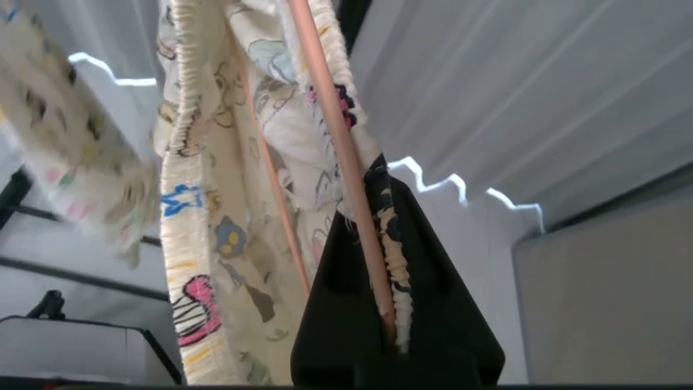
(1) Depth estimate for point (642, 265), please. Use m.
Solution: Around 1.002 m.
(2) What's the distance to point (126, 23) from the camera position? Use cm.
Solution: The camera is 101.6 cm from point (126, 23).
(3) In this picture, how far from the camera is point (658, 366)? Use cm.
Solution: 89.9 cm.
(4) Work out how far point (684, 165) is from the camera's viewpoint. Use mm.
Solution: 1090 mm, roughly.
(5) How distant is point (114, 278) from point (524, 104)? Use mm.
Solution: roughly 1303 mm
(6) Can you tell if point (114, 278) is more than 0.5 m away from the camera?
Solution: yes
